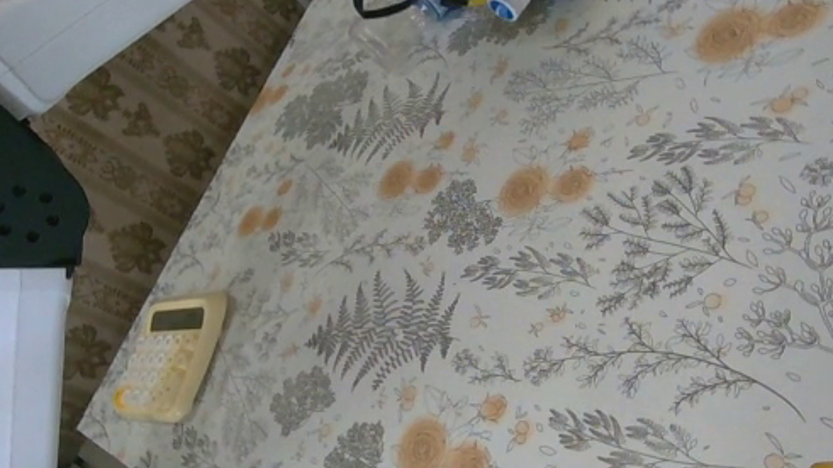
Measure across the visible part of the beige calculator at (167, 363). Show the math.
Real size ≈ 12.2 cm
Edges: (146, 419), (194, 297)
Size in the image = √((194 − 146)² + (419 − 297)²) = 131 px
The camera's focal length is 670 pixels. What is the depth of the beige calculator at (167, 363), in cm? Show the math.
Depth = focal length × real size ÷ size in the image = 670 × 12.2 ÷ 131 = 62.4 cm
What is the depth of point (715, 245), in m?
0.372
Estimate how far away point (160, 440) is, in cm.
62.0
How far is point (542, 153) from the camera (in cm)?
49.3
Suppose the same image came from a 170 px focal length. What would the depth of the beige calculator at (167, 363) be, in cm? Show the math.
Depth = focal length × real size ÷ size in the image = 170 × 12.2 ÷ 131 = 15.8 cm
